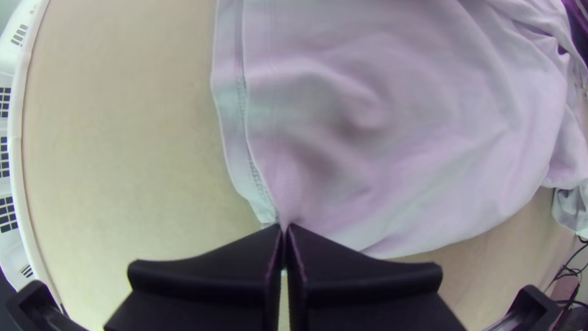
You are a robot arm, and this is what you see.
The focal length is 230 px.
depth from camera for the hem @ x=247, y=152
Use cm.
about 11.4 cm
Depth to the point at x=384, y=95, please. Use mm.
about 115 mm
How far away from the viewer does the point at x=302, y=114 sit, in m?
about 0.114 m
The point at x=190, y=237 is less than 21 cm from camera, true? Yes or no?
yes
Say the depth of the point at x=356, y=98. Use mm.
about 114 mm
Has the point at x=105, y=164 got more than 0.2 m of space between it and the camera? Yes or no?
no
